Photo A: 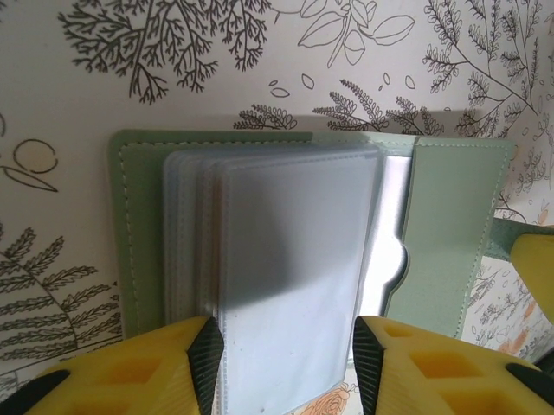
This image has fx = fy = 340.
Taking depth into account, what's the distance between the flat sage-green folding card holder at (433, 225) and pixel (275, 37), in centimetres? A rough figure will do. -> 9 cm
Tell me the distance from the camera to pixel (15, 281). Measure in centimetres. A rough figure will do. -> 7 cm
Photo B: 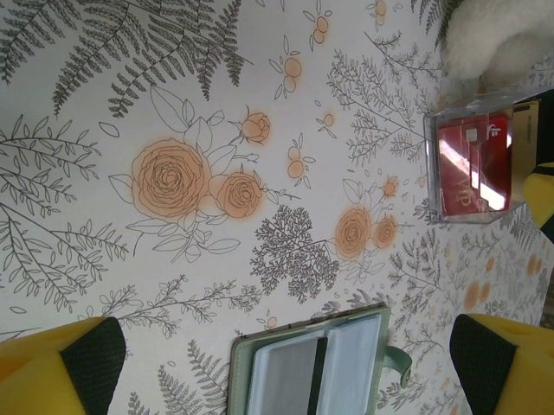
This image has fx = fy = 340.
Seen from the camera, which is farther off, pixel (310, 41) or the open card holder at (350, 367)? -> the open card holder at (350, 367)
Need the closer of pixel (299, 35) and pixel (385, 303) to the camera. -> pixel (299, 35)
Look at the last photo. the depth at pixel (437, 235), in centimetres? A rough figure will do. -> 34 cm
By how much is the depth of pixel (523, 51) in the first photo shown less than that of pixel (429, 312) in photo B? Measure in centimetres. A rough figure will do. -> 20 cm
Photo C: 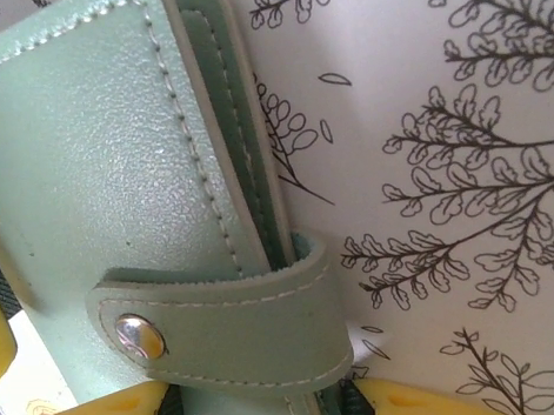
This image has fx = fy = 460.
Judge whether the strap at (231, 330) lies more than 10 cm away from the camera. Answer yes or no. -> no
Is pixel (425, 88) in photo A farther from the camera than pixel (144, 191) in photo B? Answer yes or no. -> no
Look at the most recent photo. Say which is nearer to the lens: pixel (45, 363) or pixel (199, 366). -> pixel (199, 366)
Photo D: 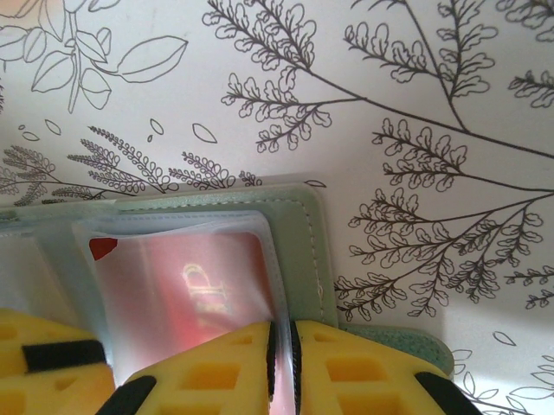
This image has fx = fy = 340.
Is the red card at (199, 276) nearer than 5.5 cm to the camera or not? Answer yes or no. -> no
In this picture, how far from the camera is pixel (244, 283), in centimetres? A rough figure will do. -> 9 cm
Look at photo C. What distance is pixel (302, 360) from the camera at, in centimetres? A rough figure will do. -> 7 cm
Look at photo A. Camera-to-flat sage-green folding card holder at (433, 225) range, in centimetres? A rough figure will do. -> 13 cm
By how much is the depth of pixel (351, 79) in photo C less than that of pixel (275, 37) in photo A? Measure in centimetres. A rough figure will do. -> 2 cm
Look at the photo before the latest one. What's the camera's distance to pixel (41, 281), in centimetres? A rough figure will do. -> 9 cm
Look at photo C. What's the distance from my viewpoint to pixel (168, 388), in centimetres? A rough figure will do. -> 8 cm
